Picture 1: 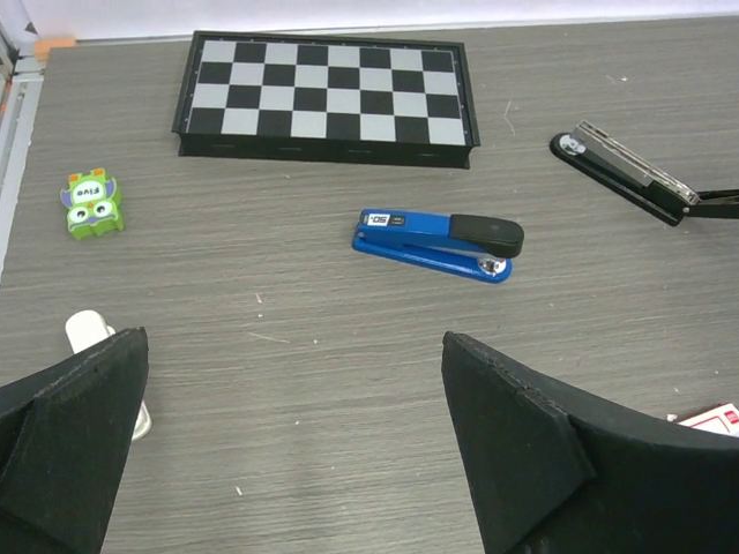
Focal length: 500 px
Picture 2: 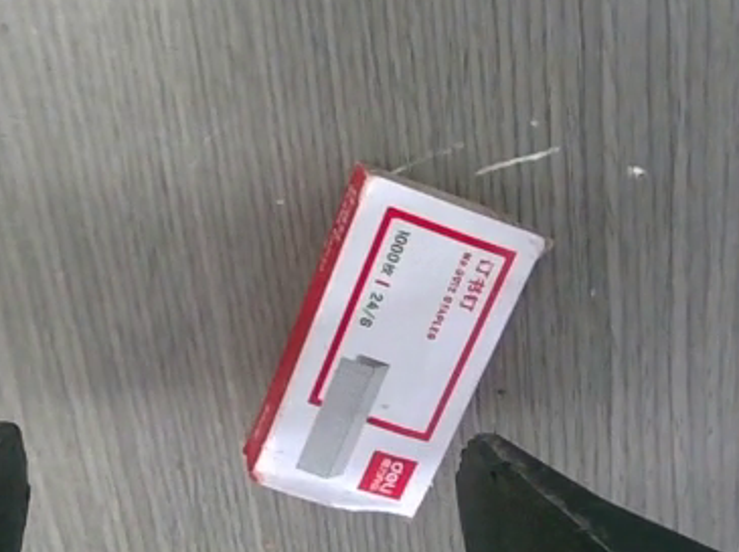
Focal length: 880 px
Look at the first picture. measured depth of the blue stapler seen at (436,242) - 44.9 centimetres
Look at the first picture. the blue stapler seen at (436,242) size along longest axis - 14.2 centimetres
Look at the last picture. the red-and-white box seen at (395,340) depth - 17.3 centimetres
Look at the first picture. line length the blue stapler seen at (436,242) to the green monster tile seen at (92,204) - 33.1 centimetres
